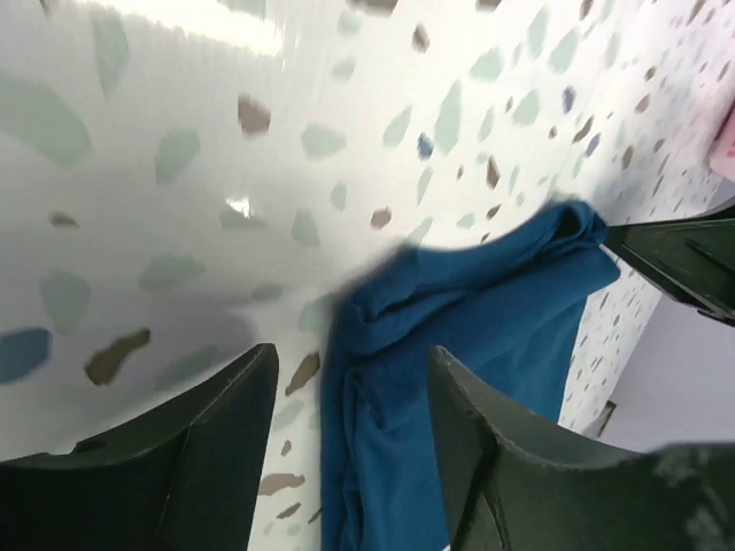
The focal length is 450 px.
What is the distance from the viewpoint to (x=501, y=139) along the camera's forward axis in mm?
204

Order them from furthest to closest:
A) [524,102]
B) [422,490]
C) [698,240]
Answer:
[698,240] → [422,490] → [524,102]

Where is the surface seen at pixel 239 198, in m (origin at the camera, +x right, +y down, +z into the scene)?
(-0.039, -0.023, 0.127)

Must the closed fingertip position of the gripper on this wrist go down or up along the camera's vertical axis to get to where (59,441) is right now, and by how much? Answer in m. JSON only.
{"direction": "down", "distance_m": 0.020}

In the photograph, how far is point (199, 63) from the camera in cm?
10.5

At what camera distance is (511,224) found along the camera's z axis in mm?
246

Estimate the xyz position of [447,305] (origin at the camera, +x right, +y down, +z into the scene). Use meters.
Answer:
(0.034, 0.012, 0.210)

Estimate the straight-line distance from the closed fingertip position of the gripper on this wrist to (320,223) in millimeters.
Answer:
45

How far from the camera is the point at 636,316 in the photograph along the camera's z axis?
0.602m

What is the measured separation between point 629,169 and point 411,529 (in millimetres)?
296

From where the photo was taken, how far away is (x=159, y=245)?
0.117 m

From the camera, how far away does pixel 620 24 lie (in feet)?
0.764

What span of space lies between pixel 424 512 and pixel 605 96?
0.258 m

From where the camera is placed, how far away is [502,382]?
0.254m

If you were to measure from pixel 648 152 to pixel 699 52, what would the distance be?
0.251 feet

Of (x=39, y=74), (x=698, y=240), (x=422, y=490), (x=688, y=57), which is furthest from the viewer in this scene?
(x=688, y=57)

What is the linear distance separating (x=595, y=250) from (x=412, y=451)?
180 millimetres

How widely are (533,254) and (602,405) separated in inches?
23.02

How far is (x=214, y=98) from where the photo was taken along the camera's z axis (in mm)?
111

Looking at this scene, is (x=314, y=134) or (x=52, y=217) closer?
(x=52, y=217)

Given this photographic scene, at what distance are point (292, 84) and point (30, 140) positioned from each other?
63 mm

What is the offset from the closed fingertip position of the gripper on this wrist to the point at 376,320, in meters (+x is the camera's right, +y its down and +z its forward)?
(0.009, -0.008, 0.026)

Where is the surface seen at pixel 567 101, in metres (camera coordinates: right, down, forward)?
(0.100, -0.092, 0.230)

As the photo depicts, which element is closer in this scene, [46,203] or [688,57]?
[46,203]

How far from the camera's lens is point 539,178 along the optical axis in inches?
9.61

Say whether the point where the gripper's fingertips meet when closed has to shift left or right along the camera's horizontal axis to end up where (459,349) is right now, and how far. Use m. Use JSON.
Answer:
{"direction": "right", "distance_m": 0.045}
